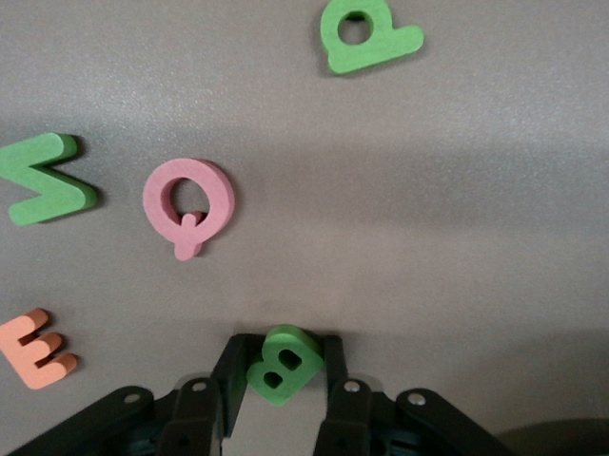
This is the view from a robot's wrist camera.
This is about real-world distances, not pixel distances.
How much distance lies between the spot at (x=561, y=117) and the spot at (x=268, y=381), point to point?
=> About 15.3 centimeters, straight-line.
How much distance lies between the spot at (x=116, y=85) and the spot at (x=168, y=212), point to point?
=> About 5.1 centimeters, straight-line.
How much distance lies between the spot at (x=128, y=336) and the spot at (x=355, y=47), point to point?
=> About 14.7 centimeters, straight-line.
